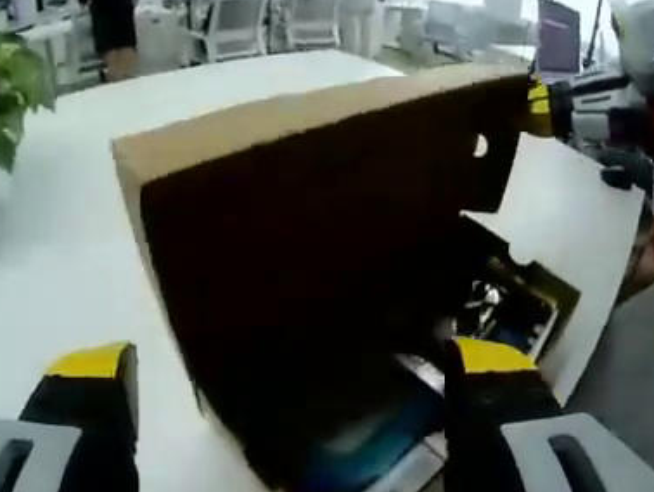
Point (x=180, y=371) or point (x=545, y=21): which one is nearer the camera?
Point (x=180, y=371)

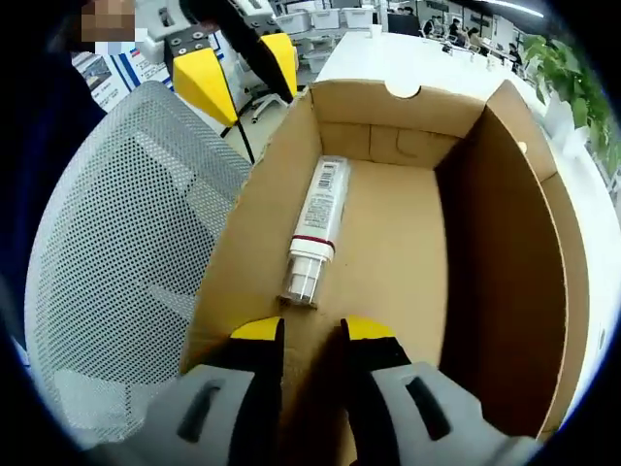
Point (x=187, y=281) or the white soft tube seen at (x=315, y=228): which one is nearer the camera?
The white soft tube seen at (x=315, y=228)

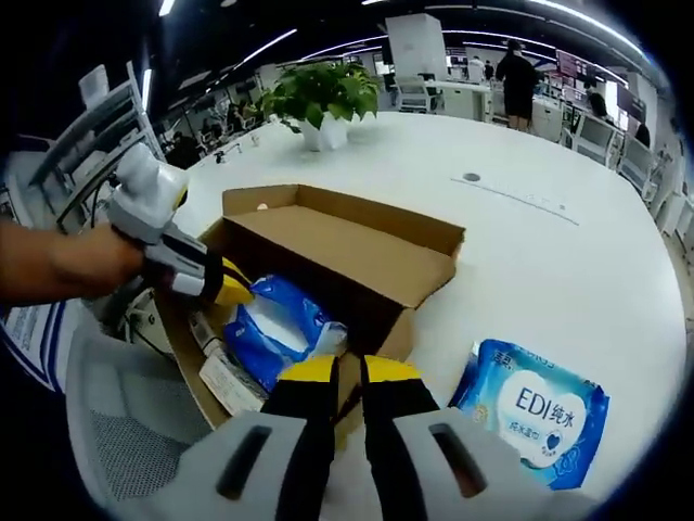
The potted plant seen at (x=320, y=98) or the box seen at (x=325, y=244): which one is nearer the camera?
The box

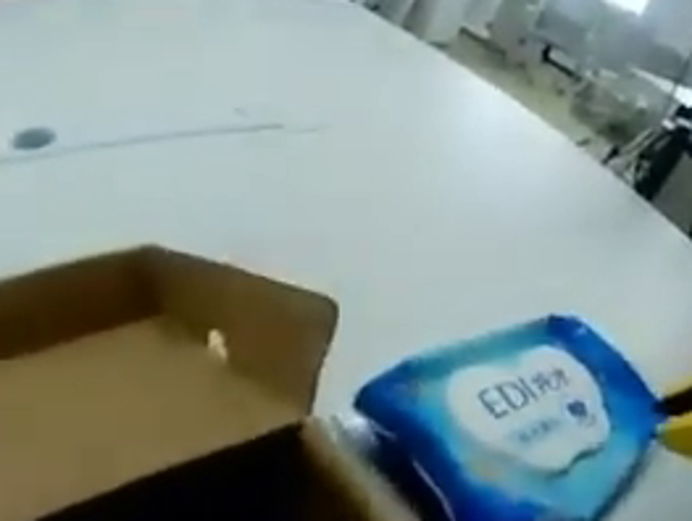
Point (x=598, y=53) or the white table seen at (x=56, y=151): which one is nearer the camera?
The white table seen at (x=56, y=151)

